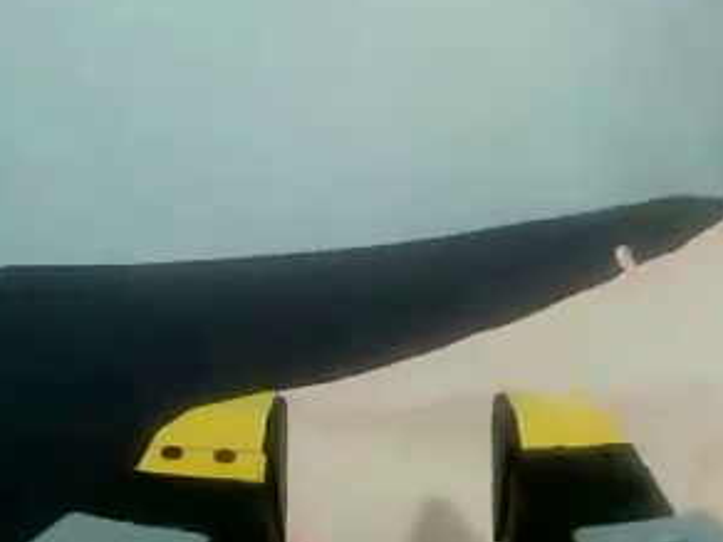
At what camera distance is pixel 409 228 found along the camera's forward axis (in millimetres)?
641

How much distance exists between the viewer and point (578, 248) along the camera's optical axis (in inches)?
19.95

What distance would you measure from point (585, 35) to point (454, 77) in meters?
0.243

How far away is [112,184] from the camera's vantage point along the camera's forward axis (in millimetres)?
518

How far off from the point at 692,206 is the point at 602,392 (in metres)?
0.623

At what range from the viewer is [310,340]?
0.317m

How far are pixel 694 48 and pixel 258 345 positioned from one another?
0.906 metres

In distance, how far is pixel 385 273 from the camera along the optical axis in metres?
0.474

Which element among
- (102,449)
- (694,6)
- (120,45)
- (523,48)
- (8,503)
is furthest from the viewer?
(694,6)

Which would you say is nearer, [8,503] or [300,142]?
[8,503]

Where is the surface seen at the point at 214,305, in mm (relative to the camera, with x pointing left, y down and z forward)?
(112, 29, 392)

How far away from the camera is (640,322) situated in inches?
11.24

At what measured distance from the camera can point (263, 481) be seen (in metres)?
0.084

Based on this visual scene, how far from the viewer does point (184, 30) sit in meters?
0.501

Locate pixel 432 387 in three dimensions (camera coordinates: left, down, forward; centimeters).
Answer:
(-3.3, 5.6, 24.4)

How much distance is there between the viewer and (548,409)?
0.102 meters

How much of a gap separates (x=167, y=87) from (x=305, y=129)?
6.44 inches

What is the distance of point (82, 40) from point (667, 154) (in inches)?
34.81

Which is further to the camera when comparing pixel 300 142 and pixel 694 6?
pixel 694 6

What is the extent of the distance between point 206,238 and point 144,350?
0.918ft

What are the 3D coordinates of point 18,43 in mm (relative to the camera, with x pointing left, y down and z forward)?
(381, -226, 443)

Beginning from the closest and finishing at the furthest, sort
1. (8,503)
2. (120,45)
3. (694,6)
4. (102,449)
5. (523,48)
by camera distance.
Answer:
(8,503) < (102,449) < (120,45) < (523,48) < (694,6)

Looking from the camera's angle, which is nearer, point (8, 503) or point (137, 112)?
point (8, 503)
